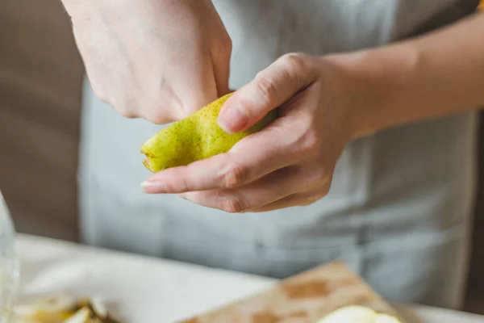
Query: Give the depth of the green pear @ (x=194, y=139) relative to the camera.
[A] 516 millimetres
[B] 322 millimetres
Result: A
